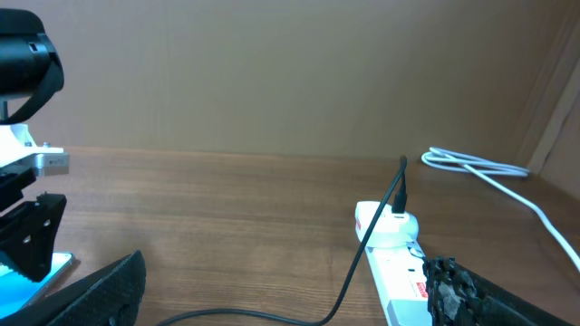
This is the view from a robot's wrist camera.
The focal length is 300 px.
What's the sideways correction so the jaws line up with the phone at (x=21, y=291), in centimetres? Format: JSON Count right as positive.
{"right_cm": -26.4}
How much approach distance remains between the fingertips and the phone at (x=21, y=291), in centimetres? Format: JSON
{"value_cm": 13.6}
